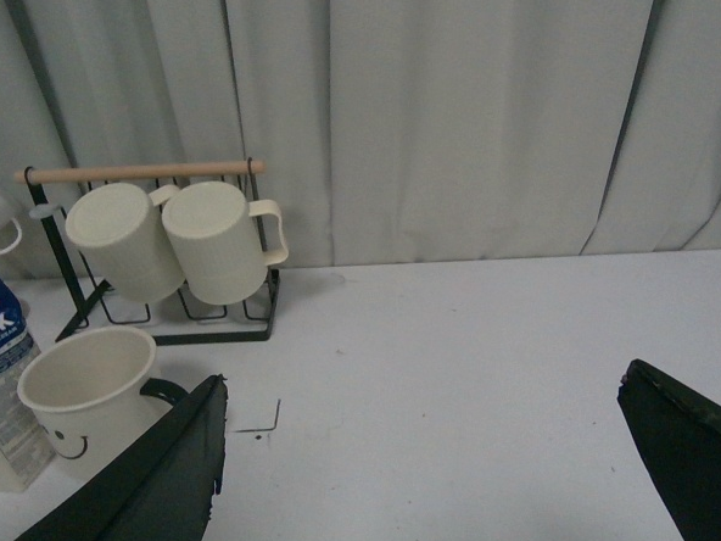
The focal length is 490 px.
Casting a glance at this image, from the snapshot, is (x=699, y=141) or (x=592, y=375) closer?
(x=592, y=375)

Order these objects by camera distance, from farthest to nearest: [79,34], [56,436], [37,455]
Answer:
[79,34] > [37,455] > [56,436]

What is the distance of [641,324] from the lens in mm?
535

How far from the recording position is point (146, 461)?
74 mm

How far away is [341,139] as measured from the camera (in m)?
0.532

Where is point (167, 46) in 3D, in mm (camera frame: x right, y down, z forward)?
(-186, -215, 464)

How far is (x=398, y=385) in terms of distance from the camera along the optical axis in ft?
1.521

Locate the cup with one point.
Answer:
(88, 391)

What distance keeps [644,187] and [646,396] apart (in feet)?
1.933

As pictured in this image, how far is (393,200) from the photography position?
588mm

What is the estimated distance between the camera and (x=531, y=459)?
0.387m

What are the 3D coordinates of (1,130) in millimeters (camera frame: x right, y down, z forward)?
(-379, -147, 510)

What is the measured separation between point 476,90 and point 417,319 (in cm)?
25.6

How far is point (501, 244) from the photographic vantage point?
0.642 metres

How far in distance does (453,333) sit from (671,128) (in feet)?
1.100

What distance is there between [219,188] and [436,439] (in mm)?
293

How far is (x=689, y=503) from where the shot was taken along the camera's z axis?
8.1 centimetres

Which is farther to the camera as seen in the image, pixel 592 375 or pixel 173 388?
pixel 592 375
